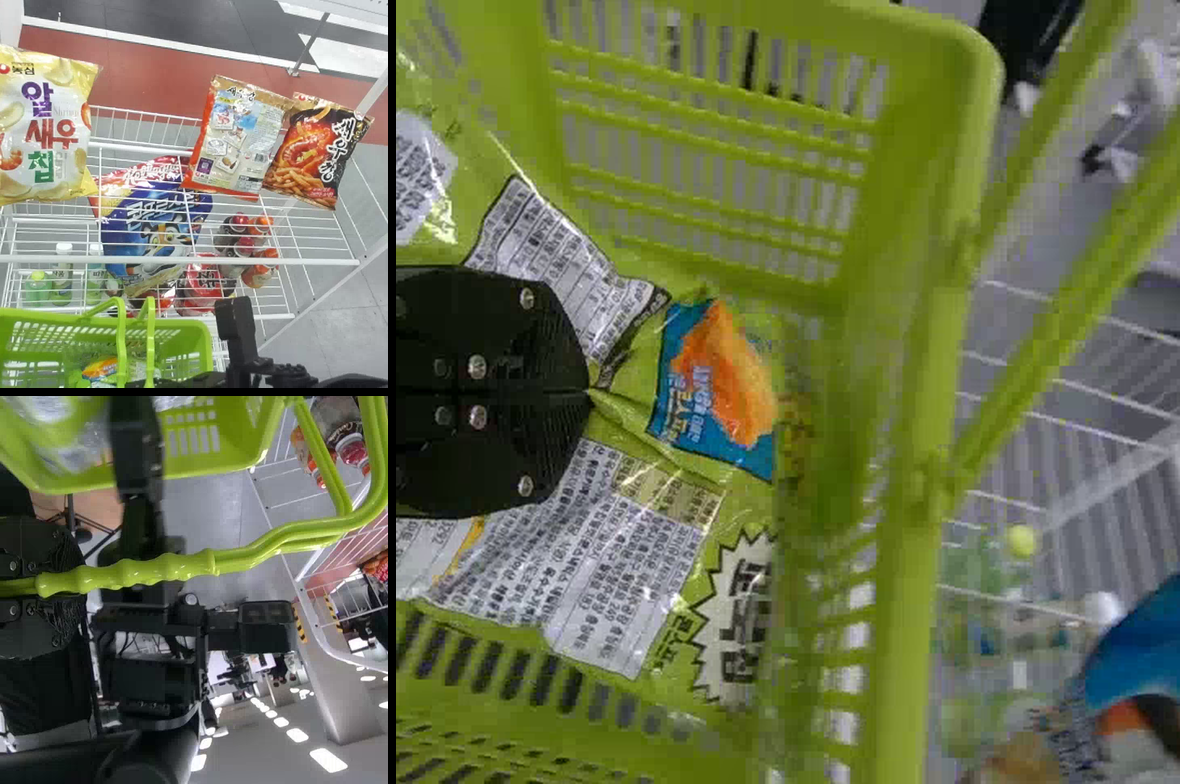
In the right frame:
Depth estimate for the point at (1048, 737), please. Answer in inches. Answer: I'd estimate 12.6in.
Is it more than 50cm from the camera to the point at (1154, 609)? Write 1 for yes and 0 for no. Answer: 0
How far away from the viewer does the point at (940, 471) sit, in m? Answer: About 0.154m.
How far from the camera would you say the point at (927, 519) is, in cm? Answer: Maybe 16.1cm.
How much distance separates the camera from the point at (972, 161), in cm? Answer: That's 20.4cm.
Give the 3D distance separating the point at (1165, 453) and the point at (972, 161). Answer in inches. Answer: It comes to 17.3in.
